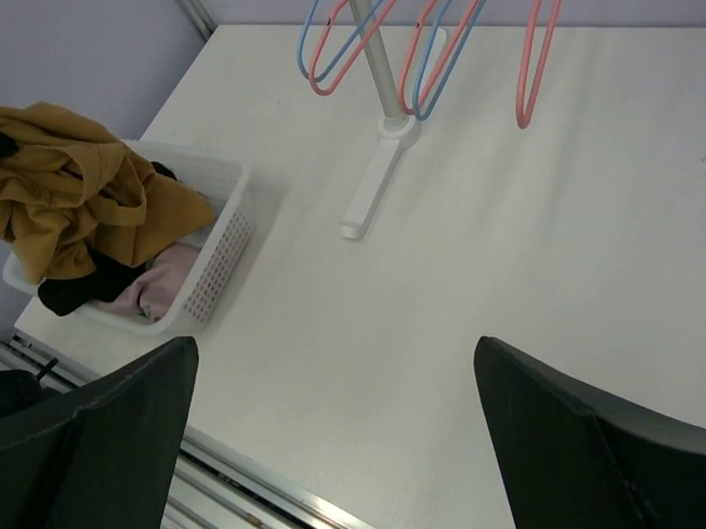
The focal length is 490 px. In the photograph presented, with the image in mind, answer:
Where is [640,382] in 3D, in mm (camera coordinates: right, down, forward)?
(274, 112, 466)

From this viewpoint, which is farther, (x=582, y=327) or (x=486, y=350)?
(x=582, y=327)

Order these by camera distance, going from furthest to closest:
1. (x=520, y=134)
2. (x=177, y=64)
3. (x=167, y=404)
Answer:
(x=177, y=64) → (x=520, y=134) → (x=167, y=404)

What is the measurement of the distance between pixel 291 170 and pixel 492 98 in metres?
0.306

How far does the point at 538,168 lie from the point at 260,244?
38.1 cm

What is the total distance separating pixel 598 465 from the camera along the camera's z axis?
0.258 ft

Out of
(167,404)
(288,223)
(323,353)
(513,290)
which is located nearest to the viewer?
(167,404)

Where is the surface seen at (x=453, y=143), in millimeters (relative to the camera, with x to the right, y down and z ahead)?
(136, -164, 672)

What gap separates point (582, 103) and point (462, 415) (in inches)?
16.82

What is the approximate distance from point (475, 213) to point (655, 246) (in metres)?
0.196

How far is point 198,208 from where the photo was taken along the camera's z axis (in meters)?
0.627

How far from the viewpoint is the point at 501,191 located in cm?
61.3

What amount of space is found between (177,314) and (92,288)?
0.423ft

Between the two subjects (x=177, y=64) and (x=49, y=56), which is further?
(x=177, y=64)

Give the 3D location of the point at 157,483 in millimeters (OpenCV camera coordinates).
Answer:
(-46, 52, 113)

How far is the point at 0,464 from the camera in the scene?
0.061m

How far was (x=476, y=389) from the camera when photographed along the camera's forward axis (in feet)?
1.676

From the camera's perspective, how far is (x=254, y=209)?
0.728 meters

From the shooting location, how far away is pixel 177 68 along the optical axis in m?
1.005

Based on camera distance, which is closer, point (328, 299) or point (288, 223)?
point (328, 299)

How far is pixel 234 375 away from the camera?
23.99 inches

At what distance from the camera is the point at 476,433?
0.490 metres

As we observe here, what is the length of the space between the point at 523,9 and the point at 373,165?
320mm
